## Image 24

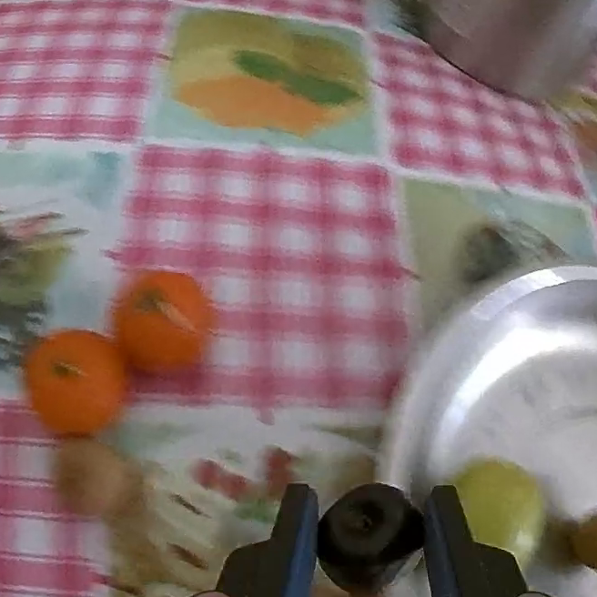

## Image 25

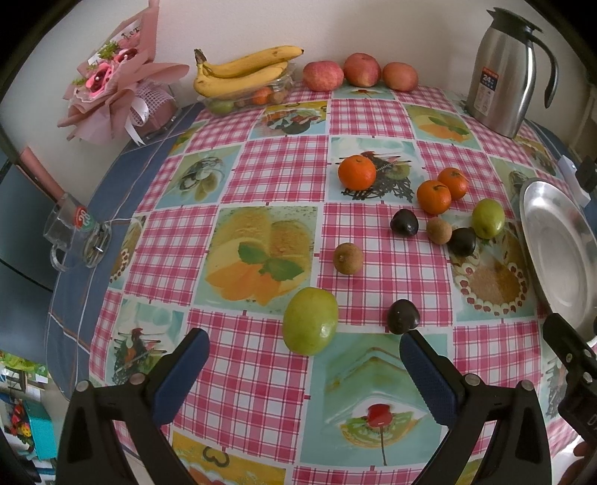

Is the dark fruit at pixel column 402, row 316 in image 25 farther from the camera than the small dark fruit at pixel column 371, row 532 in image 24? yes
